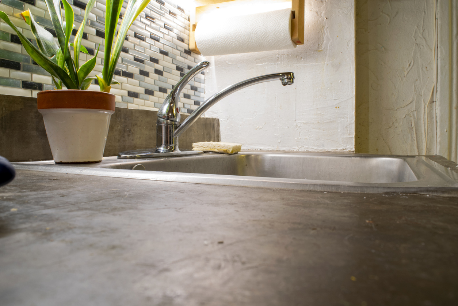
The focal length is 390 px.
Query: Is the paper towel roll bigger than the yellow sponge, or the other way around?
Result: The paper towel roll.
Query: Out of the white ceramic pot located at 76,124 and the paper towel roll, which one is the farther away?
Result: The paper towel roll.
Query: Quick one: the terracotta pot rim located at 76,99 or the yellow sponge, which is farther out from the camera?
Result: The yellow sponge.
